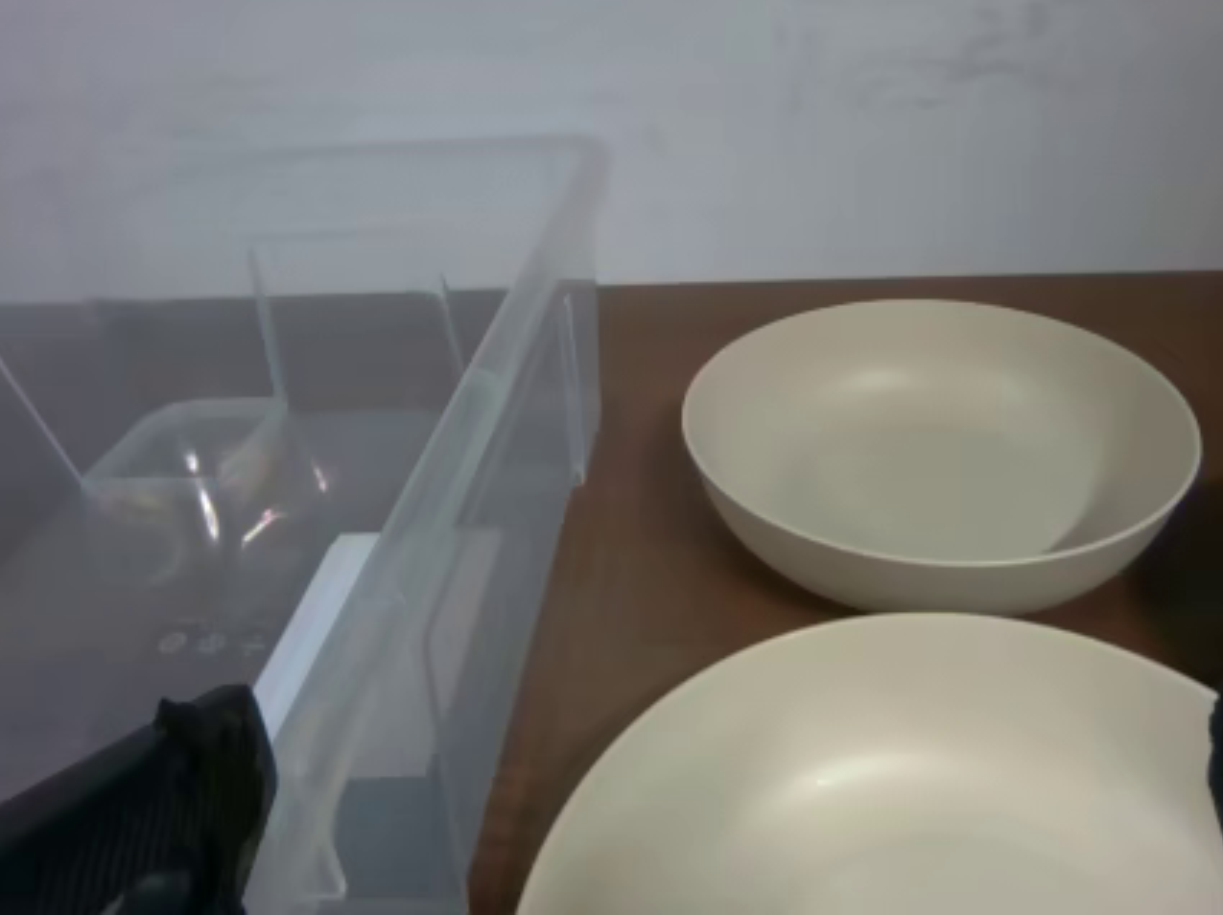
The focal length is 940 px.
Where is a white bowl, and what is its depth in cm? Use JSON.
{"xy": [945, 450], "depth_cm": 43.4}
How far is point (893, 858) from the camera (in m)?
0.258
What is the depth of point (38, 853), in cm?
6.6
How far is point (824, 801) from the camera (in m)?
0.269
